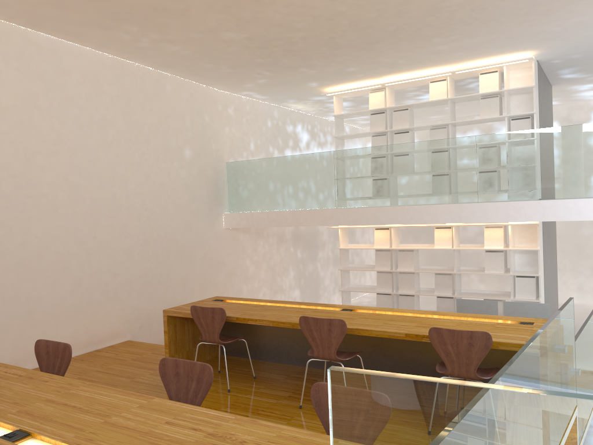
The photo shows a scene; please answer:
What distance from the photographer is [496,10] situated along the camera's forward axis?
5.04 metres

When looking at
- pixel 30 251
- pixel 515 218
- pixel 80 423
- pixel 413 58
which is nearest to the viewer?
pixel 80 423

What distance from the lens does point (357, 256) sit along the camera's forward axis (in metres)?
11.6

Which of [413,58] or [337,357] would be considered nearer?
[337,357]

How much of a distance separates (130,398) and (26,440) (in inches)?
19.1

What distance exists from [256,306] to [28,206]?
2.52 meters

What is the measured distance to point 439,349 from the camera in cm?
326

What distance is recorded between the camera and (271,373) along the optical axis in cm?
466

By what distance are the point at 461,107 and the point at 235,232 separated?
5180 millimetres

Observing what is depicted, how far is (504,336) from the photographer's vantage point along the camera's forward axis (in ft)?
10.9

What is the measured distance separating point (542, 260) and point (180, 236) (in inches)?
190

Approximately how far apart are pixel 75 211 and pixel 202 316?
2226 mm

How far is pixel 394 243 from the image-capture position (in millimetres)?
7634

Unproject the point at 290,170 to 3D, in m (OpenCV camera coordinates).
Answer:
(-0.08, -0.72, 7.15)

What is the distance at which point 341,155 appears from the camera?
6.73 metres

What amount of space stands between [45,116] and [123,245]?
1.68 m

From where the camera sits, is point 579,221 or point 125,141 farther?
point 579,221

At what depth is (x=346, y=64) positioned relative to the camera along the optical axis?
6.58 metres

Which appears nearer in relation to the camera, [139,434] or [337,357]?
[139,434]

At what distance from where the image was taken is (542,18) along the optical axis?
17.1 ft

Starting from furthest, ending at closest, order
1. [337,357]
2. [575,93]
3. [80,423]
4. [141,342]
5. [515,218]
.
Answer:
[575,93], [141,342], [515,218], [337,357], [80,423]

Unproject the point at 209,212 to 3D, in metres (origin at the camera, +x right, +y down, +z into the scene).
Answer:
(-1.26, -0.14, 7.42)

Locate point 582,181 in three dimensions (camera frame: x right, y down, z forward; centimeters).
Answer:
(295, -42, 530)
